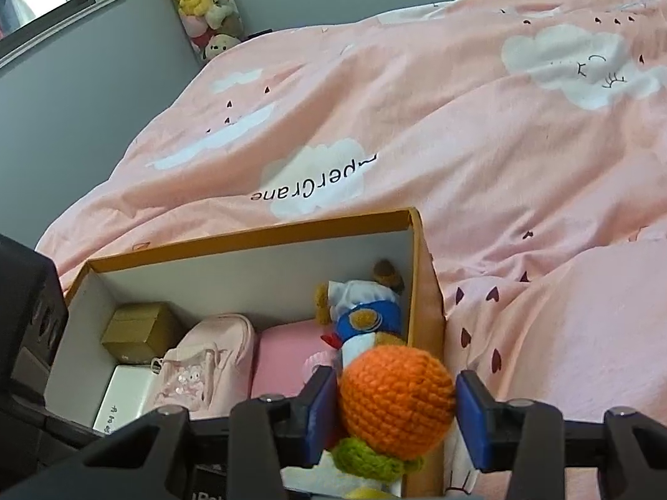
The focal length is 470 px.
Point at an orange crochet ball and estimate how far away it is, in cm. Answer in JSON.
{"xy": [397, 394], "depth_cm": 12.3}
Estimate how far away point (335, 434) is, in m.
0.12
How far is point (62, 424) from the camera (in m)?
0.13
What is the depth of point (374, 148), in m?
0.49
